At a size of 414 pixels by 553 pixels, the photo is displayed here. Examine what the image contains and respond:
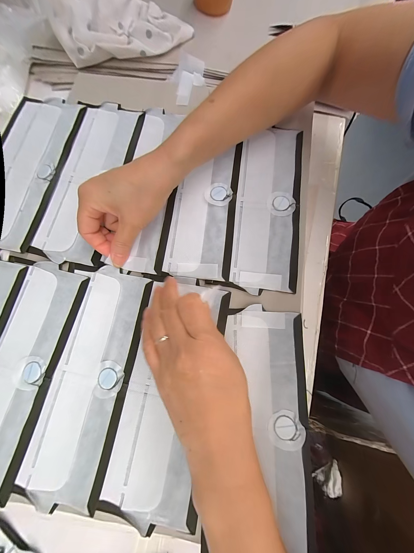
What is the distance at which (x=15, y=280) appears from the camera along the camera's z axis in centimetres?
24.4

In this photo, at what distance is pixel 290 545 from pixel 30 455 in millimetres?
268

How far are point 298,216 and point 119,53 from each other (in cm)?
37.5

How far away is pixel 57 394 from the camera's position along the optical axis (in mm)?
216

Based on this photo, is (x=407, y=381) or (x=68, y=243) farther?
(x=68, y=243)

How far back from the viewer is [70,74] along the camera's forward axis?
0.33 m

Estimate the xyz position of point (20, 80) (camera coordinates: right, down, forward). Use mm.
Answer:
(-297, -311, 316)

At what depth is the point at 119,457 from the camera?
20.2cm

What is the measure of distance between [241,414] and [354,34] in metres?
0.37

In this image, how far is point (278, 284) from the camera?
0.24 metres

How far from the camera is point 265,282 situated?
241 millimetres

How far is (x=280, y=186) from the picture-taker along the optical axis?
0.876 ft

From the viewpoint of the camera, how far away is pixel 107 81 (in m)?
0.31

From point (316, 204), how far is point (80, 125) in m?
0.36

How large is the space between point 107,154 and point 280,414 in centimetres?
38.9

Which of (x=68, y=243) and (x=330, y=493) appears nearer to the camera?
(x=68, y=243)

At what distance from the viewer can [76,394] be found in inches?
8.51

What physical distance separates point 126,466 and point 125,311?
15.6cm

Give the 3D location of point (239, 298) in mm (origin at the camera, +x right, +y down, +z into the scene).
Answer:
(40, 27, 241)

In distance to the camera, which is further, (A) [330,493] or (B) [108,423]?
(A) [330,493]

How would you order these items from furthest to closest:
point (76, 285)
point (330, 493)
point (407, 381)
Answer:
point (330, 493)
point (76, 285)
point (407, 381)

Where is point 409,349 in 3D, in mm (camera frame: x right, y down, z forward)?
(187, 67, 184)

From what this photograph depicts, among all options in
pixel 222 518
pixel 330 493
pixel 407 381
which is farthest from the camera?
pixel 330 493
